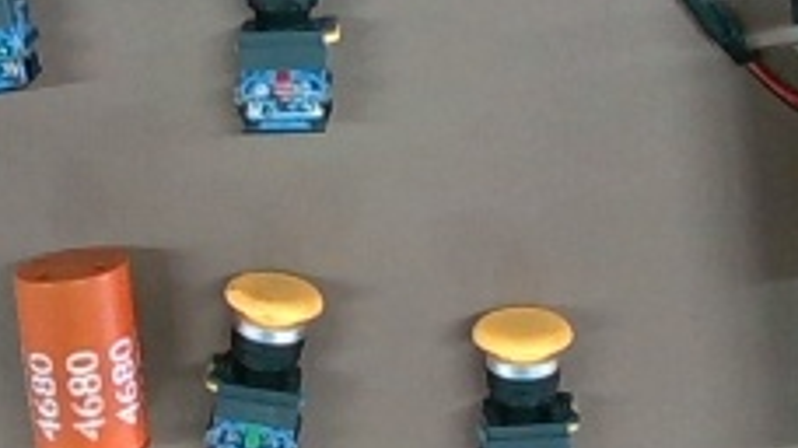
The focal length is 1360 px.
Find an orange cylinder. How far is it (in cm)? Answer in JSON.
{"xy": [75, 292], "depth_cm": 51.6}
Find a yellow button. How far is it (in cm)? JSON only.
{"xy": [512, 334], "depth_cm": 53.0}
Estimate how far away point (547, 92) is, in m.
0.542
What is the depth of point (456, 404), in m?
0.561
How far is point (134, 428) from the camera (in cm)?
53.2
